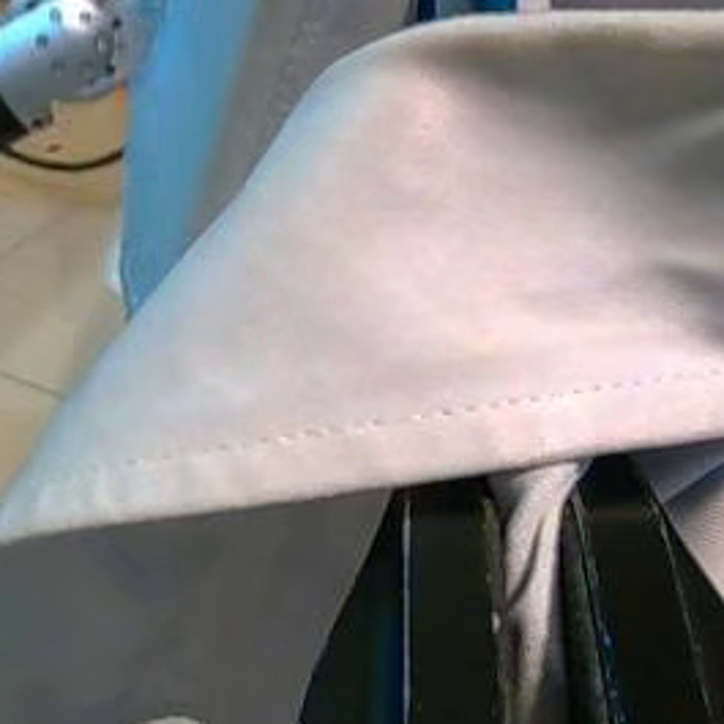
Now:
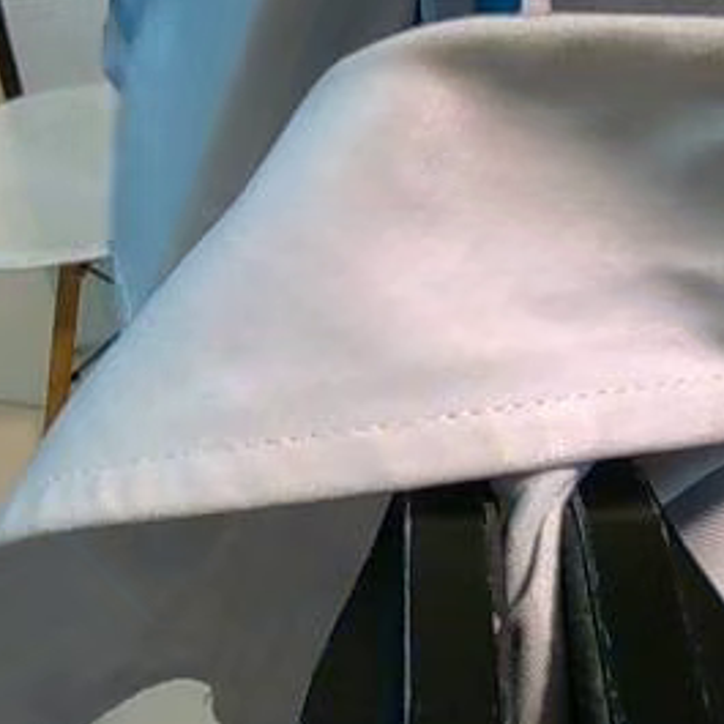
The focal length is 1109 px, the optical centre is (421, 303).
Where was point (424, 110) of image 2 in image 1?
moved
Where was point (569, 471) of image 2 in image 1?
moved
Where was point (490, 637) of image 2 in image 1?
on the gripper
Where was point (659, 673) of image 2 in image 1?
on the gripper
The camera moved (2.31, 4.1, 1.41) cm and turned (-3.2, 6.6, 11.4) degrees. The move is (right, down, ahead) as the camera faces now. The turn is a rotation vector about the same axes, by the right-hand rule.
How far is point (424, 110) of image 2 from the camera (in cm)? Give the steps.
In image 1: it moved, so can't triangulate
Depth by eye ≈ 8.7 cm
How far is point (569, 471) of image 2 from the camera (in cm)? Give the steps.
In image 1: it moved, so can't triangulate
Depth by eye ≈ 8.4 cm
